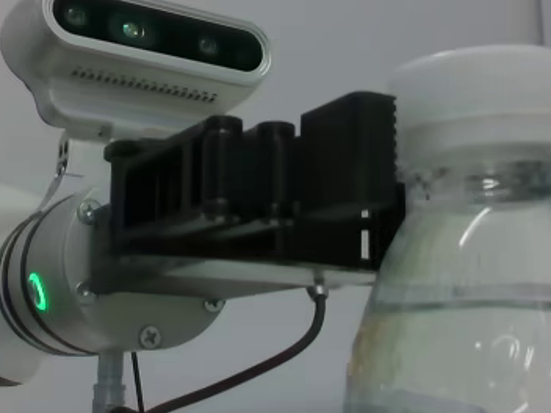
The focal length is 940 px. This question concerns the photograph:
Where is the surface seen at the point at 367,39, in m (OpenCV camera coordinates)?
(0.074, -0.135, 0.771)

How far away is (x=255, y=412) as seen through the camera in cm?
79.1

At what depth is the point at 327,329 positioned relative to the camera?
798 millimetres

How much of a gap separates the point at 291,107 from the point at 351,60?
0.203 feet

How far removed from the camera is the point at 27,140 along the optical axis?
72.5 cm

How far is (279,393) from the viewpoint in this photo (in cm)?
79.2

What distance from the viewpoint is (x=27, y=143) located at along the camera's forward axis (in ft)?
2.378

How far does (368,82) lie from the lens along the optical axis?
30.43 inches

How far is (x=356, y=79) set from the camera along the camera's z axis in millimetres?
771

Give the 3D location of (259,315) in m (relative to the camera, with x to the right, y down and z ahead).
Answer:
(-0.014, 0.090, 0.779)

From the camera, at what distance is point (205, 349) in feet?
2.545

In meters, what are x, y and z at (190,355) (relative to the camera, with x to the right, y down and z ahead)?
(-0.070, 0.123, 0.774)

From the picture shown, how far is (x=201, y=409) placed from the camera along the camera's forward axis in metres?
0.783
